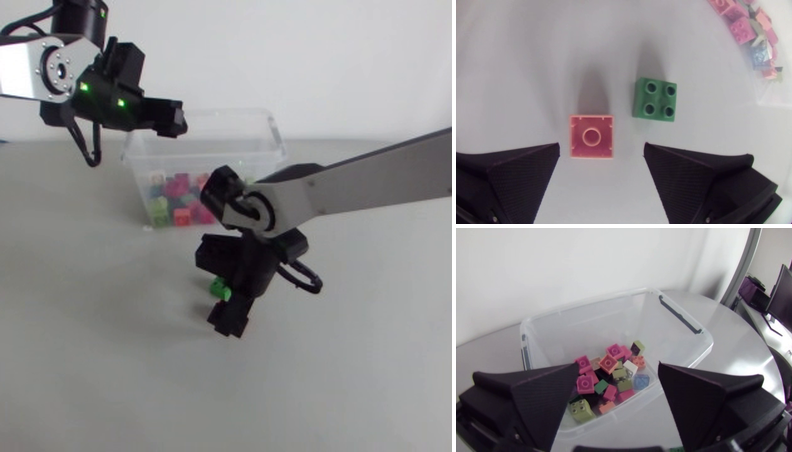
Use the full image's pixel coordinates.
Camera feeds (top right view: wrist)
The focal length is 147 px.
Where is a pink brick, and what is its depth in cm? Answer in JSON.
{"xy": [591, 136], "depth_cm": 10.6}
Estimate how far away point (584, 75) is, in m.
0.125
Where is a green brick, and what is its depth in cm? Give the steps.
Position in the image: (655, 99)
Edges: (652, 120), (657, 79)
Size in the image = sqrt((657 - 652)**2 + (120 - 79)**2) = 41 px
Actual size ~ 3.1 cm
Distance = focal length * actual size / size in the image = 147 * 3.1 / 41 = 11.1 cm
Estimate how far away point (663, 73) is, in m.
0.126
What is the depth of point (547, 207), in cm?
12.1
